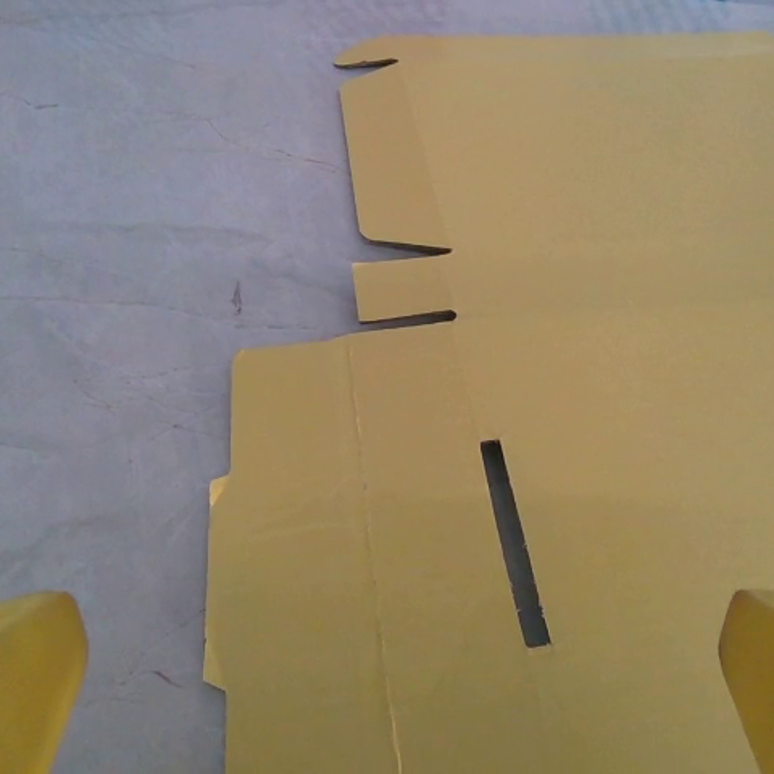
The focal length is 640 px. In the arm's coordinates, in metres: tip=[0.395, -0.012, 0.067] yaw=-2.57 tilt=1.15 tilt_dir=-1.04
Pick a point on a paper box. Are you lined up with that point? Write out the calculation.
Paper box: at (632, 323)
Going straight down, the gripper lands at: (380, 706)
Offset right in the picture ≈ 0.078 m
Offset up in the picture ≈ 0.110 m
Picture right, in the arm's axes = (cos(yaw), sin(yaw)) = (cos(-2.57), sin(-2.57)) = (-0.841, -0.541)
Picture up, in the arm's axes = (-sin(yaw), cos(yaw)) = (0.541, -0.841)
Move = offset right × picture right + offset up × picture up = 0.078 × (-0.841, -0.541) + 0.110 × (0.541, -0.841) = (-0.006, -0.135) m
Target = tip + move = (0.395, -0.012) + (-0.006, -0.135) = (0.389, -0.147) m
Length of the move = √((-0.006)² + (-0.135)²) = 0.135 m
Lined up (within 0.02 m)? 0.135 ≥ 0.02, so no
